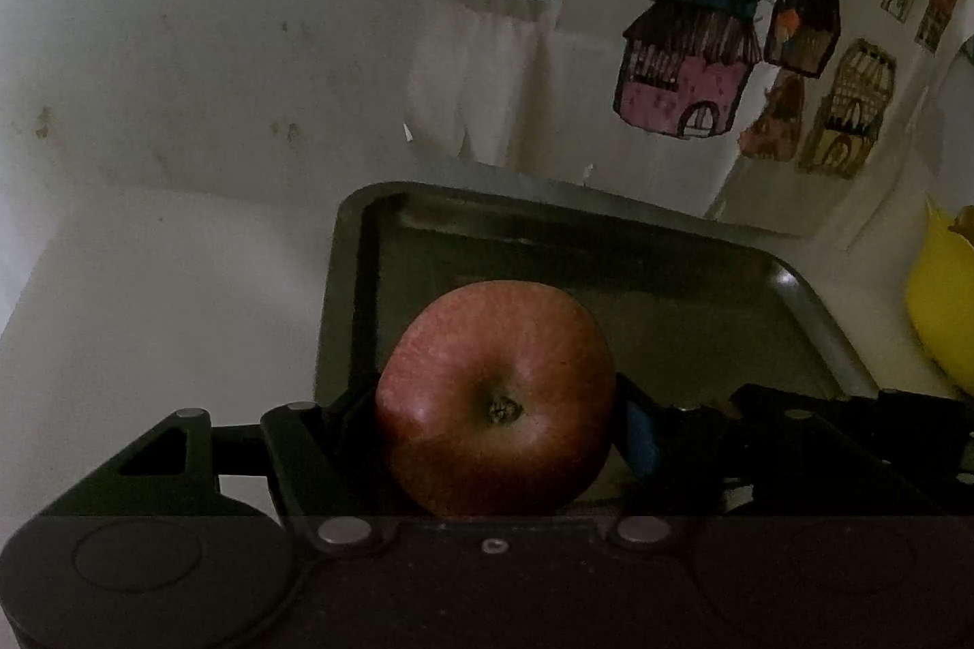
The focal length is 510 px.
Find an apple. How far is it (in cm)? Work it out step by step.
Pixel: (495, 395)
Opposite edges: (374, 400), (614, 395)
Apparent size = sqrt((614 - 374)^2 + (400 - 395)^2) = 240 px
Real size ≈ 6.3 cm
Distance = focal length * real size / apparent size = 510 * 6.3 / 240 = 13.4 cm
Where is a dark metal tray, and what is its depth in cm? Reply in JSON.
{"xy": [699, 318], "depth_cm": 27.3}
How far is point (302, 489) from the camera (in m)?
0.070
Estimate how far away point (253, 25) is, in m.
0.194
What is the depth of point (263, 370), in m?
0.167
